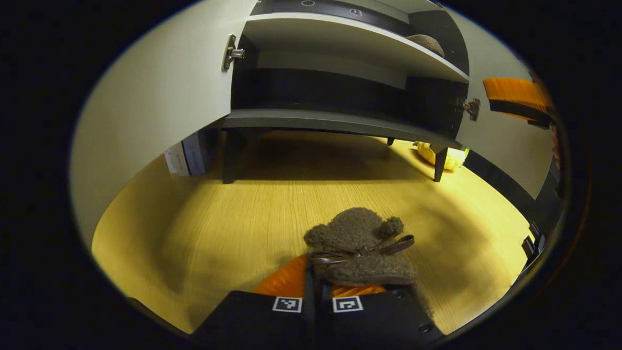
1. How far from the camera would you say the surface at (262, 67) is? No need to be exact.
Around 40 centimeters.
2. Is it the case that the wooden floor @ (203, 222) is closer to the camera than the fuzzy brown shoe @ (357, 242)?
Nope.
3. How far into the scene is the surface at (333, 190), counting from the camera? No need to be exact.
Around 28 centimeters.
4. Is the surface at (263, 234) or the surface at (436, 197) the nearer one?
The surface at (263, 234).
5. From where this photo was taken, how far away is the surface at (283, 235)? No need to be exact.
Around 19 centimeters.
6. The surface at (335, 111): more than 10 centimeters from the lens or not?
Yep.
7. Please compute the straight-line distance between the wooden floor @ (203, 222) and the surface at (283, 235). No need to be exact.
Around 12 centimeters.
